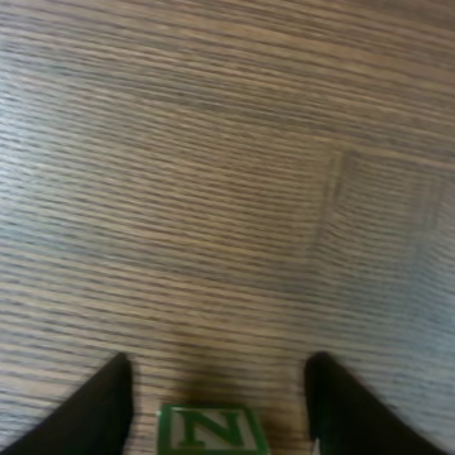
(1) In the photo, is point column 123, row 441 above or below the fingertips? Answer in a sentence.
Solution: In the photo, point column 123, row 441 is below the fingertips.
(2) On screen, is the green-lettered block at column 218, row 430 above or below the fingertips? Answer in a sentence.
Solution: The green-lettered block at column 218, row 430 appears below the fingertips in the shot.
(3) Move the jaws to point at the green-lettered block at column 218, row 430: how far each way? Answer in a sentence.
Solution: Centering the claw on the green-lettered block at column 218, row 430 means moving it 0.1cm to the left and 2.7cm down.
